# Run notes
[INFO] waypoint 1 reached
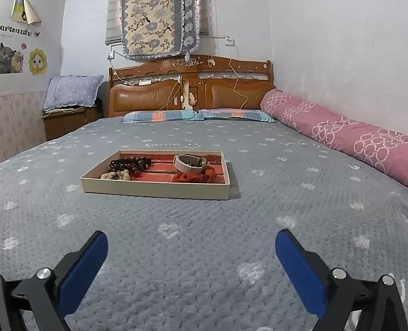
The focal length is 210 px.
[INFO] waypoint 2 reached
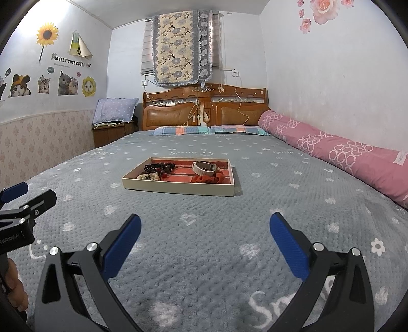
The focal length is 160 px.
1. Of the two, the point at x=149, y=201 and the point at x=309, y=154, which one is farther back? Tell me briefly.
the point at x=309, y=154
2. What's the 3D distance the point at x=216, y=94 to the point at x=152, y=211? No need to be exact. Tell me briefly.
Looks like 2.04 metres.
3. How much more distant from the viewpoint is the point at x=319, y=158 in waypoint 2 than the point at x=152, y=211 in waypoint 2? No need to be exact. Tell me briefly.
I'd say 0.41 metres.
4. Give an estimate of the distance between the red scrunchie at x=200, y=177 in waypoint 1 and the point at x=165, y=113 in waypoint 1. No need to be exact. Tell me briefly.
About 1.31 metres, straight-line.
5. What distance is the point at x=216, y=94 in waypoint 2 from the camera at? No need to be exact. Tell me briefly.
Around 2.02 metres.
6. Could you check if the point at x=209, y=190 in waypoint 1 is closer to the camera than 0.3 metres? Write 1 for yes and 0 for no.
0
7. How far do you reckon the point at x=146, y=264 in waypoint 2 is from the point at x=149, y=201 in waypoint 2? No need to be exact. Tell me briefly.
About 0.20 metres.
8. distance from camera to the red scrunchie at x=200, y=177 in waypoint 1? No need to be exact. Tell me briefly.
0.44 metres or so.
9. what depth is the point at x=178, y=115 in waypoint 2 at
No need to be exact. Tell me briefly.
1.98 metres, roughly.
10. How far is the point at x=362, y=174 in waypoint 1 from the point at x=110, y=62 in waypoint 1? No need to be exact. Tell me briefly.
Estimated: 2.44 metres.
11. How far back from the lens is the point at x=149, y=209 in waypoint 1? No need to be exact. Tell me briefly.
Roughly 0.36 metres from the viewpoint.
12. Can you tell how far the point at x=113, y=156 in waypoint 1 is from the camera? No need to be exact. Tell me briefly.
That's 0.58 metres.
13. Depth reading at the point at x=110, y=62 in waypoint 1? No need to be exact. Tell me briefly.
The point at x=110, y=62 in waypoint 1 sits about 1.95 metres away.
